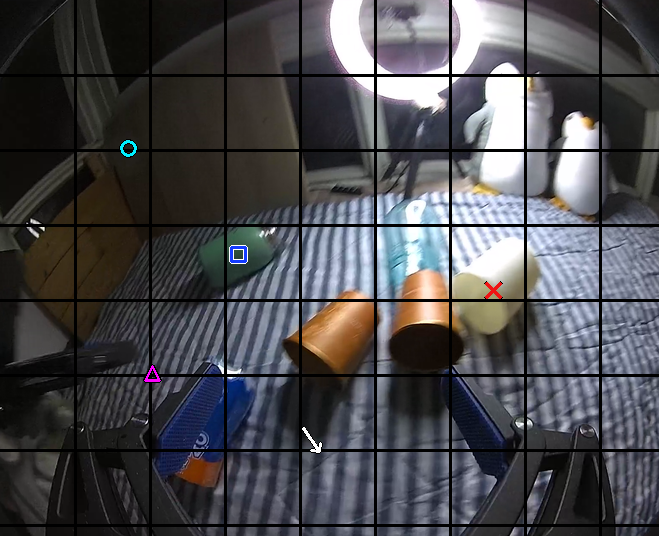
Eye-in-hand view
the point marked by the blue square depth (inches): 14.1
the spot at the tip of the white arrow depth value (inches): 7.5
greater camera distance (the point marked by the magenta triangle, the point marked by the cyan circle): point marked by the cyan circle
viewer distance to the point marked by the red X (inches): 7.7
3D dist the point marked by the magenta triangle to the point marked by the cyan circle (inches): 21.0
